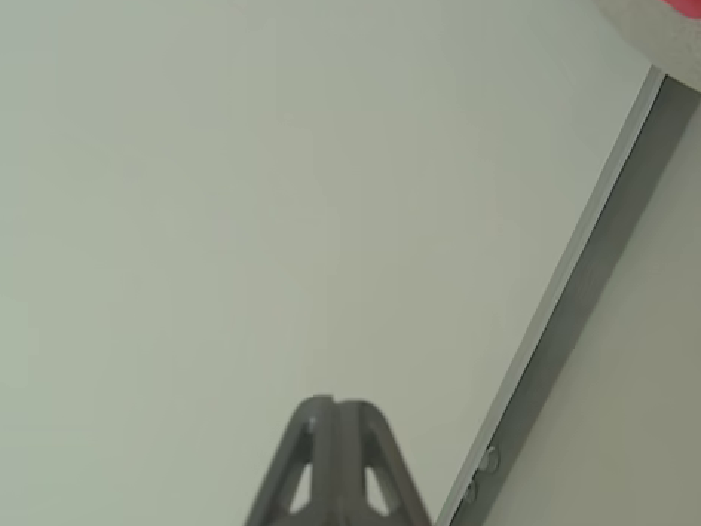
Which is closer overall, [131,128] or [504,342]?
[131,128]

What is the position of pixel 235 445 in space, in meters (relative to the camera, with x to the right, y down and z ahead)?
(-0.137, 0.217, 0.847)

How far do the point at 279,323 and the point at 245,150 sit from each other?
0.19 metres

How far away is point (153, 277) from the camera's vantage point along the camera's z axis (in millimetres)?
755

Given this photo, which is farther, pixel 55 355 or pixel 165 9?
pixel 55 355

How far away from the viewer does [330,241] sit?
2.524 ft

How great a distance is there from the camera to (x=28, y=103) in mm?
676

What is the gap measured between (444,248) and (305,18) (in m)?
0.27

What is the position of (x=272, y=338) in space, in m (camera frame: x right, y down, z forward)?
(-0.086, 0.083, 0.801)

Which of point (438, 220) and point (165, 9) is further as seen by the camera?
point (438, 220)

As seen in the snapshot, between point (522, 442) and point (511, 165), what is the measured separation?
372 mm

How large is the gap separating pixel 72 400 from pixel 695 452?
640 millimetres

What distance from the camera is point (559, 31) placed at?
2.384 feet

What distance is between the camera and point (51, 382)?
78.1 cm

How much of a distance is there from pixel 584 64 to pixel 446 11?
0.15 meters

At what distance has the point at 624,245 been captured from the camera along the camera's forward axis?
0.84 m

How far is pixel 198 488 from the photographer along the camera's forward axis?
862 mm

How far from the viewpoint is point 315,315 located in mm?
799

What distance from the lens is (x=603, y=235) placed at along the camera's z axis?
2.806 ft

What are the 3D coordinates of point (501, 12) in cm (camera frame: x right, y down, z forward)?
(13.8, -22.8, 71.2)

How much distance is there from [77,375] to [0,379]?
0.275 feet
